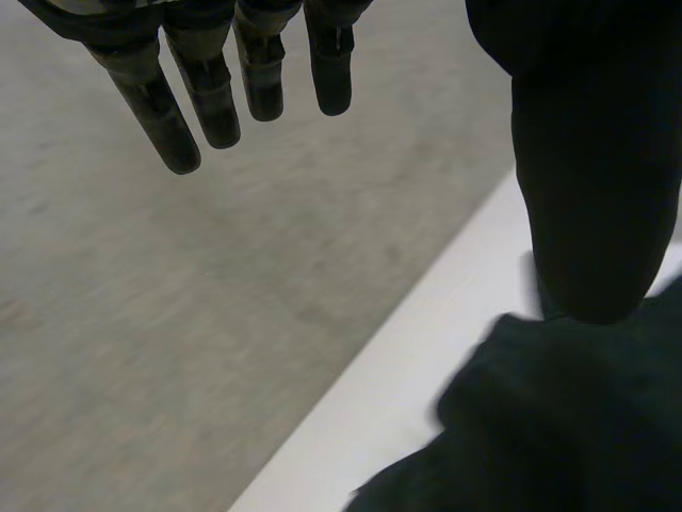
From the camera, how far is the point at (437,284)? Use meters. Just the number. 0.709
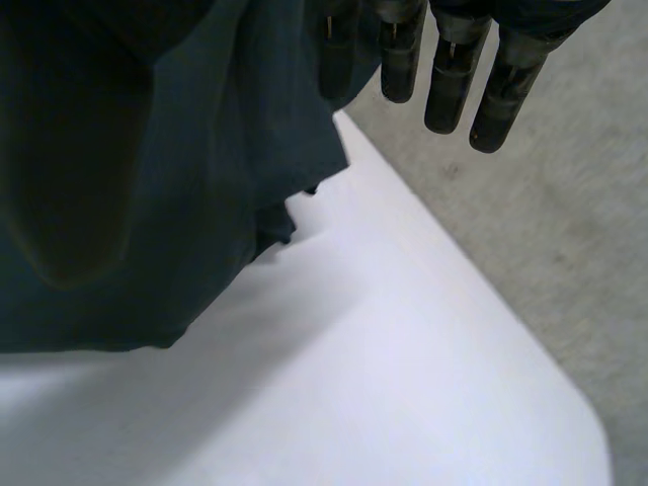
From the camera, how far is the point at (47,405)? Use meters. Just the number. 0.276
